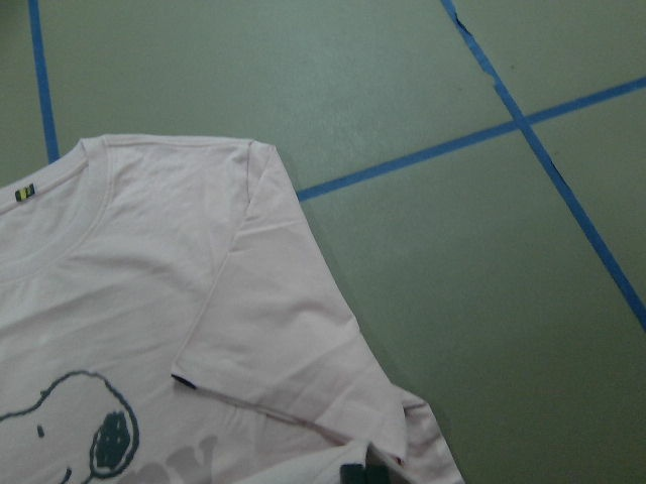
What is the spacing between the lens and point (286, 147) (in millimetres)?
409

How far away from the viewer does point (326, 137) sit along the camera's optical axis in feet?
1.345

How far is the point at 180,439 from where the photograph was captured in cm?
31.7

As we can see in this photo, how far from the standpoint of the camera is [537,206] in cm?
37.4

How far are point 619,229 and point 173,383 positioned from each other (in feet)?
1.169

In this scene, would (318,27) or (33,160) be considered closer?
(33,160)

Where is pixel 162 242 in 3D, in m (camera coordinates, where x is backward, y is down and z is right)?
(-0.376, 0.002, -0.131)

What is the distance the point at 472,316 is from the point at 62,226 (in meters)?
0.334

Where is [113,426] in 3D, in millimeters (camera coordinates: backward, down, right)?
(-322, 128, -145)

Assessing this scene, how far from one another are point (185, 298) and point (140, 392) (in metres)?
0.072

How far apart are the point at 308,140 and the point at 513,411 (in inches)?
10.46

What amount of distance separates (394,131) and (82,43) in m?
0.326

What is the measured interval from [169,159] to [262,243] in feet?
0.391

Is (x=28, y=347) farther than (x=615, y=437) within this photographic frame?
Yes

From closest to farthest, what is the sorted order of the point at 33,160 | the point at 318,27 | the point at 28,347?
the point at 28,347
the point at 33,160
the point at 318,27

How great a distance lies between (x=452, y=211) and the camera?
376mm

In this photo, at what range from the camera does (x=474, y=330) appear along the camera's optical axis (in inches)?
13.30

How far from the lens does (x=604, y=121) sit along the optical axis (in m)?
0.403

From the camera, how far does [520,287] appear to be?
34.9 centimetres

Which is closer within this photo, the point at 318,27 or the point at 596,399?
the point at 596,399

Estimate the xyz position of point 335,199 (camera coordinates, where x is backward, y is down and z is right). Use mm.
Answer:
(-386, -34, 9)

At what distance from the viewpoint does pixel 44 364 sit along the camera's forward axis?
341 mm

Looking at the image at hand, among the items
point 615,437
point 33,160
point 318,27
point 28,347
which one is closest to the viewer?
point 615,437
